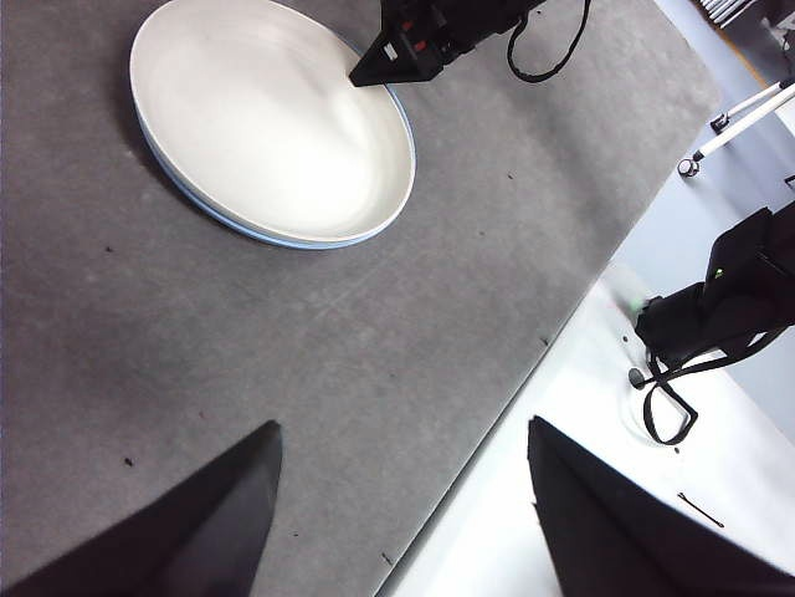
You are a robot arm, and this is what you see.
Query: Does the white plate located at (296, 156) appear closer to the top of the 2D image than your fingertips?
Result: Yes.
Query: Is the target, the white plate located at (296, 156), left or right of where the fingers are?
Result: I'd say left.
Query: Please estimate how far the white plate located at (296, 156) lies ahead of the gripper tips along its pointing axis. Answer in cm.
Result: Approximately 32.1 cm.
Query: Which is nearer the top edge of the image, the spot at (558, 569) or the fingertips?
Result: The fingertips are nearer the top of the image than the spot at (558, 569).
